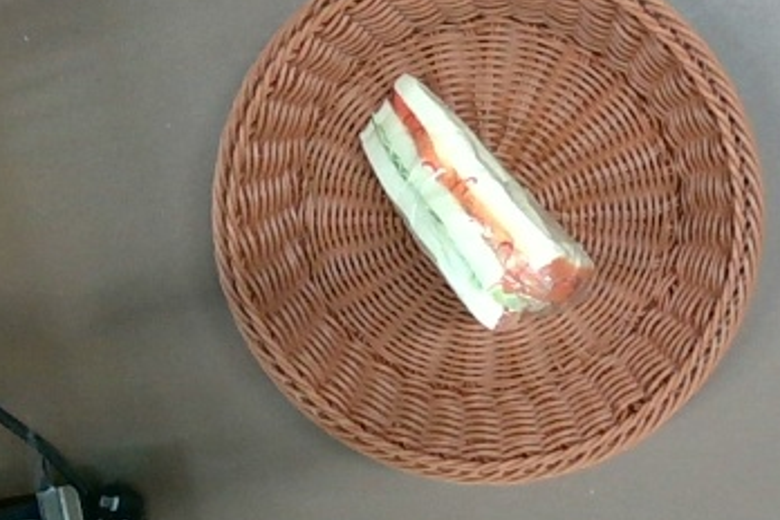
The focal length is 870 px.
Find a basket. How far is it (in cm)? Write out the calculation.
Location: (326, 353)
Opposite edges: (211, 210), (763, 210)
Size in the image = 763 - 211 = 552 px
True size ≈ 29.5 cm
Depth = focal length · true size / size in the image = 870 · 29.5 / 552 = 46.5 cm
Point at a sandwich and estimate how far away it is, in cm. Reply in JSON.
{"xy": [467, 205], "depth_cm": 44.2}
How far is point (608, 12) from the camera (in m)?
0.456
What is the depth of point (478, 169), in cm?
44.7
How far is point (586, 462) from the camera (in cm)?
48.5
